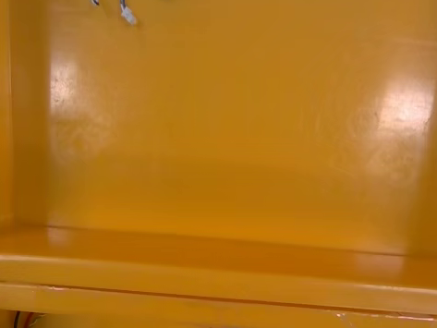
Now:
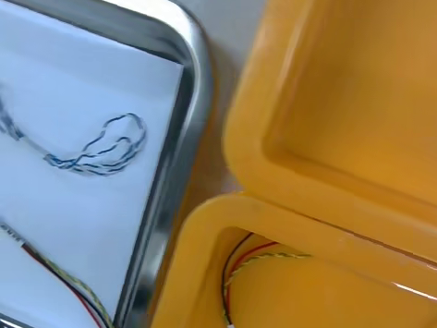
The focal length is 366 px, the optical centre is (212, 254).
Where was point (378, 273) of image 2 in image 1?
[71, 310]
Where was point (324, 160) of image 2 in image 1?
[58, 223]
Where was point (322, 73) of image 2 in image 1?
[28, 158]
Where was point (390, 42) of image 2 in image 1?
[68, 123]
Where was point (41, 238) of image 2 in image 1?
out of view
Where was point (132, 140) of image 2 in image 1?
out of view
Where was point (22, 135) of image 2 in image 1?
out of view
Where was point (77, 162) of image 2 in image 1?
out of view
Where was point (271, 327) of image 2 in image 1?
out of view
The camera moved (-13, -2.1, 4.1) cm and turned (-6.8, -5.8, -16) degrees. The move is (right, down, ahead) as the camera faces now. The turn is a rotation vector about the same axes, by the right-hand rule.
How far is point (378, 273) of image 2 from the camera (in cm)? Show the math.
Same point in image 1: (71, 310)
Lens distortion: small
Corrected for the turn = (71, 310) rotated by (6.8, 5.8, 16) degrees = (109, 231)
Disparity in x = 109 - 378 = -269 px
Pixels from centre = 109 - 212 = -103 px
Depth = (focal length × move right - pixels from centre × move ahead) / disparity = (366 × (-13) - (-103) × 4.1) / (-269) = (-4758 - (-422.3)) / (-269) = -4335.7 / (-269) = 16.1 cm
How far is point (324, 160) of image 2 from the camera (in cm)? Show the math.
Same point in image 1: (58, 223)
Lens distortion: small
Corrected for the turn = (58, 223) rotated by (6.8, 5.8, 16) degrees = (117, 145)
Disparity in x = 117 - 324 = -207 px
Pixels from centre = 117 - 212 = -95 px
Depth = (focal length × move right - pixels from centre × move ahead) / disparity = (366 × (-13) - (-95) × 4.1) / (-207) = (-4758 - (-389.5)) / (-207) = -4368.5 / (-207) = 21.1 cm
